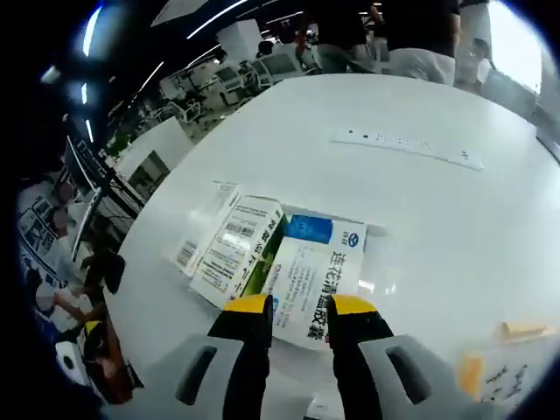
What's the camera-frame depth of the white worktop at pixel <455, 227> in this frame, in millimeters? 172 mm
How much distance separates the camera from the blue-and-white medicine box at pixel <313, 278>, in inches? 6.0 in
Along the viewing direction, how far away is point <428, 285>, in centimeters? 14.8 cm
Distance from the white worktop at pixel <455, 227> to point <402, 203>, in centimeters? 8.2 cm
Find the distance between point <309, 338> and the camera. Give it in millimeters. 122 mm
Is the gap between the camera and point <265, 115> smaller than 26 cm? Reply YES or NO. NO
